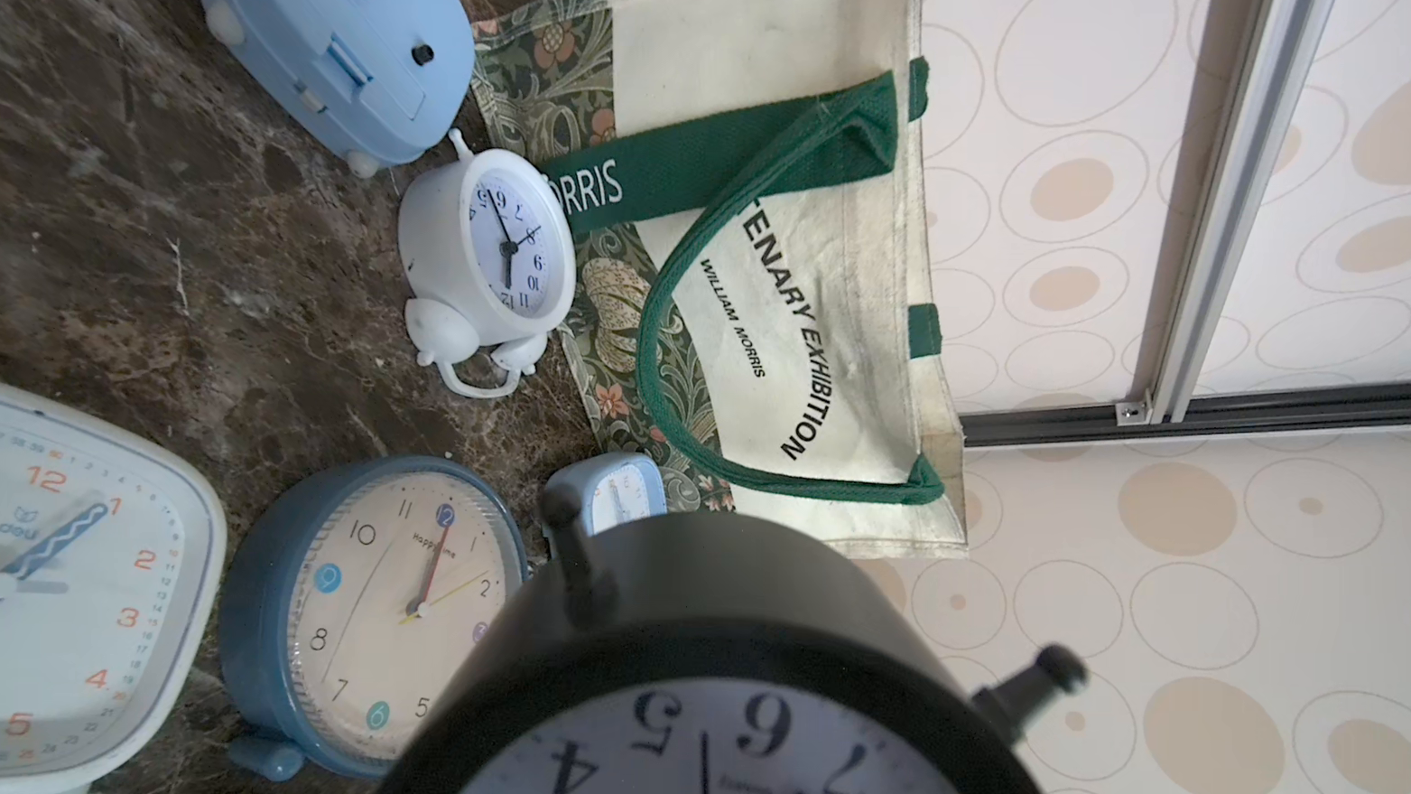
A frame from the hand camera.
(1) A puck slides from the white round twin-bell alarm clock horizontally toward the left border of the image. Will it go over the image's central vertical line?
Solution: No
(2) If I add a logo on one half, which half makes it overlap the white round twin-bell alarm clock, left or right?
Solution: Left
